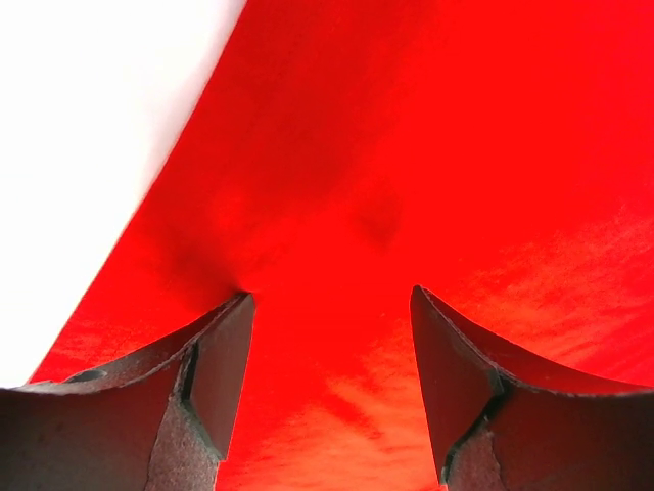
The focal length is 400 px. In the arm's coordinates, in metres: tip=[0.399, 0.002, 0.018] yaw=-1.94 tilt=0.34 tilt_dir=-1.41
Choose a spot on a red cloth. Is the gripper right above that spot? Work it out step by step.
Red cloth: at (373, 148)
Going straight down, the gripper lands at: (323, 284)
Error right in the image ≈ 0.016 m
Error up in the image ≈ 0.055 m
Image right, in the arm's axes = (cos(yaw), sin(yaw)) = (cos(-1.94), sin(-1.94)) = (-0.361, -0.933)
Image up, in the arm's axes = (-sin(yaw), cos(yaw)) = (0.933, -0.361)
Move = error right × image right + error up × image up = 0.016 × (-0.361, -0.933) + 0.055 × (0.933, -0.361) = (0.046, -0.035) m
Goal = tip + move = (0.399, 0.002) + (0.046, -0.035) = (0.445, -0.033) m
Length of the move = √(0.046² + (-0.035)²) = 0.058 m
Lined up (within 0.02 m)? 0.058 ≥ 0.02, so no
